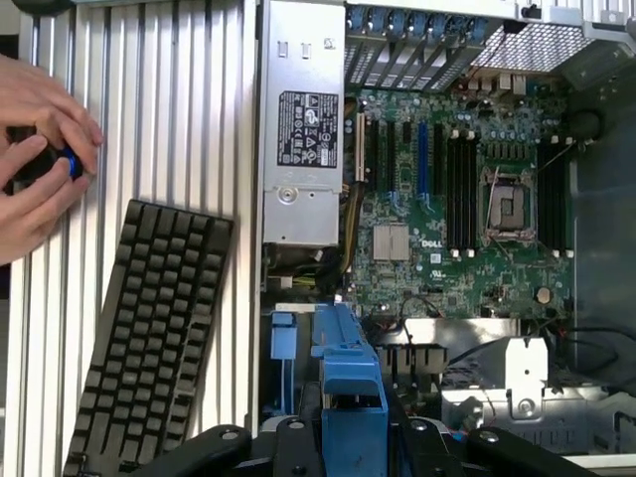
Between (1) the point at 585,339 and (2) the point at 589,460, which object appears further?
(1) the point at 585,339

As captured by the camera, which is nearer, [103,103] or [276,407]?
[276,407]

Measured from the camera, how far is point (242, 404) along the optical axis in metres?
0.47

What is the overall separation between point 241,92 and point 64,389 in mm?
423

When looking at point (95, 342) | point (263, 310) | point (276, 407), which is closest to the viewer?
point (263, 310)

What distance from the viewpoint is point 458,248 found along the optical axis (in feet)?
1.61

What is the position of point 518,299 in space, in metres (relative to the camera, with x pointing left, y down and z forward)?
(-0.260, 0.073, 0.504)

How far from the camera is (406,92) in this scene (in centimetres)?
49.9

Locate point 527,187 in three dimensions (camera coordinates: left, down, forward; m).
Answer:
(-0.275, -0.073, 0.508)

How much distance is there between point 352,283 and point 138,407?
0.28 metres

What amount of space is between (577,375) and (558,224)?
189 mm

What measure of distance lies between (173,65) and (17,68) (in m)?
0.16

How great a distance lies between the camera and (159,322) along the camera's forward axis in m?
0.44

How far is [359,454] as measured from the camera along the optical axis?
11.6cm

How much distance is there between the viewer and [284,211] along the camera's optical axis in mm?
328

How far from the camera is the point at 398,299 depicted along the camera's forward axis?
48.6cm

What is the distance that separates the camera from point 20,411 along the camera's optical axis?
0.45 m
